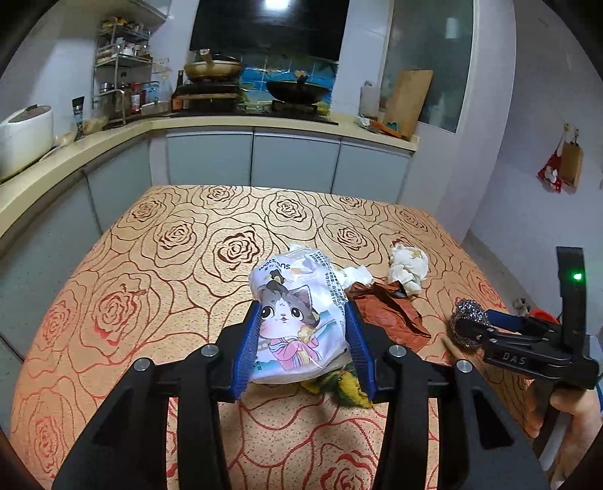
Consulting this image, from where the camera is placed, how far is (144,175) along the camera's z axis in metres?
0.744

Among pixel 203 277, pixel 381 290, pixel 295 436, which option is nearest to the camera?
pixel 295 436

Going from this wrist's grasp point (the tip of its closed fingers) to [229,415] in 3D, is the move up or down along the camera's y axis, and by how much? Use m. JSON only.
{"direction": "down", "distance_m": 0.088}

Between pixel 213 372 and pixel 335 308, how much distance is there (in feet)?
0.235

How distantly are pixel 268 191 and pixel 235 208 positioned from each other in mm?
94

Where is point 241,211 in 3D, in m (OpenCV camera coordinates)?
(-0.100, -0.065, 0.374)

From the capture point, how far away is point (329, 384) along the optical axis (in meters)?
0.156

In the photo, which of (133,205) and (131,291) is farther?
(133,205)

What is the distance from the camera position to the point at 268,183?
95.5 cm

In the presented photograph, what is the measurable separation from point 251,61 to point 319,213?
124.0cm

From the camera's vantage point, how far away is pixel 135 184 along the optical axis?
66.6 cm

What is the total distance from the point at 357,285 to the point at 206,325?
14.8 centimetres

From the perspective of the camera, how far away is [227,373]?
6.8 centimetres

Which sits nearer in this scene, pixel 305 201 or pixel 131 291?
pixel 131 291

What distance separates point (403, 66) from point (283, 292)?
1.465m

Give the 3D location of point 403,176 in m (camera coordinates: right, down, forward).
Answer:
(0.514, -0.369, 1.043)

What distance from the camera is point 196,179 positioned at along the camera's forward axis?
2.862 feet

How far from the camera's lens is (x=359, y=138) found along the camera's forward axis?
0.900 metres

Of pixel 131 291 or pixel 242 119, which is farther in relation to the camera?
pixel 242 119

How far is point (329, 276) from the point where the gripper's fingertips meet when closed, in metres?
0.026

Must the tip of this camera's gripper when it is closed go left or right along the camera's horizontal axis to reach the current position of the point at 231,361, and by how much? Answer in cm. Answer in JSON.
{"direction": "left", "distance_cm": 2.5}

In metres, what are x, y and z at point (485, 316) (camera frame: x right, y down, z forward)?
(0.205, 0.074, 0.191)

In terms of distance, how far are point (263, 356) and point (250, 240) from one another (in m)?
0.229

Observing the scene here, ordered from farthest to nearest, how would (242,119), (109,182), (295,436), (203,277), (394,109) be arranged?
(394,109)
(242,119)
(109,182)
(203,277)
(295,436)

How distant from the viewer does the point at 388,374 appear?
0.068 meters

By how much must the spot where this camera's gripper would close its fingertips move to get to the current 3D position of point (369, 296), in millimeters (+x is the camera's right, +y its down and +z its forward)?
(64, 8, 77)

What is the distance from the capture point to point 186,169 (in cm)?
83.7
